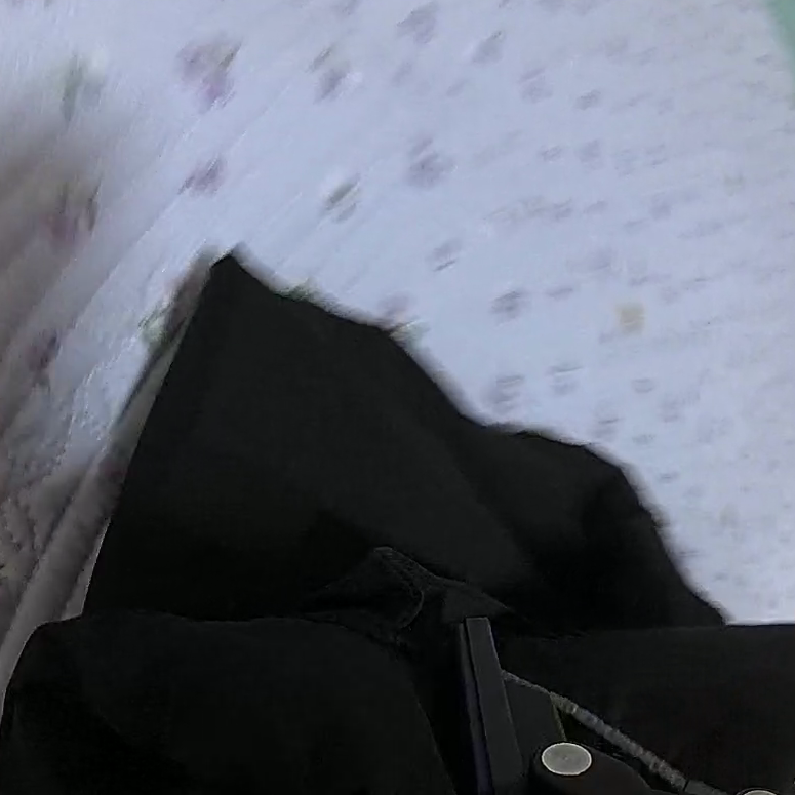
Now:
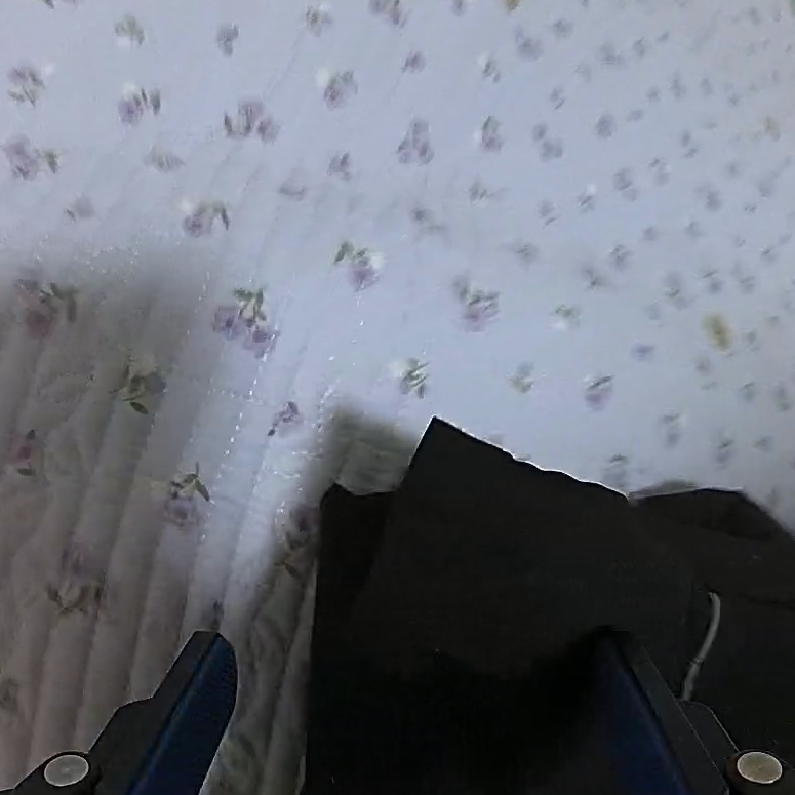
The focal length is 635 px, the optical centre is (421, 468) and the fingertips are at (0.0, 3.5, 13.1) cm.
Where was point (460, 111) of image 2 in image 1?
[468, 19]
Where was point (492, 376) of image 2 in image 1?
[414, 247]
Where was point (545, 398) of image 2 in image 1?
[455, 287]
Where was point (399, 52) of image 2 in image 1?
out of view
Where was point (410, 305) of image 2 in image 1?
[360, 148]
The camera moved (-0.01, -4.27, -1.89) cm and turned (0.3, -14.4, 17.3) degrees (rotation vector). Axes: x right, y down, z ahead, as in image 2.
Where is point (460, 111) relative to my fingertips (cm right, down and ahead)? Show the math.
Match in image 1: (468, 19)
Lens distortion: too large to triangulate
Depth: about 21.8 cm
Right of the camera: about 1.5 cm
Down from the camera: about -13.9 cm
From the fingertips = (right, down, depth) - fingertips = (1.5, -13.9, 21.8) - (0.0, 3.5, 13.1) = (1.5, -17.4, 8.7) cm
Between the fingers? no
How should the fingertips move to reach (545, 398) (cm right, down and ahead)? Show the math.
Match in image 1: (455, 287)
Lens distortion: small
Without the rotation = (455, 287) rotated by (-0.3, 14.4, -17.3) degrees = (560, 258)
Disparity in y = 258 - 398 = -140 px
Pixels from centre = 258 - 468 = -210 px
Depth = (focal length * move down - pixels from centre * move ahead) / disparity = (635 * (-4.27) - (-210) * (-1.89)) / (-140) = (-2711.45 - 396.9) / (-140) = -3108.35 / (-140) = 22.2 cm
Right of the camera = (x - centre x) * depth / focal length = (545 - 421) * 22.2 / 635 = 4.3 cm
Down from the camera = (y - centre y) * depth / focal length = (398 - 468) * 22.2 / 635 = -2.4 cm
From the fingertips = (right, down, depth) - fingertips = (4.3, -2.4, 22.2) - (0.0, 3.5, 13.1) = (4.3, -5.9, 9.1) cm
Between the fingers? no
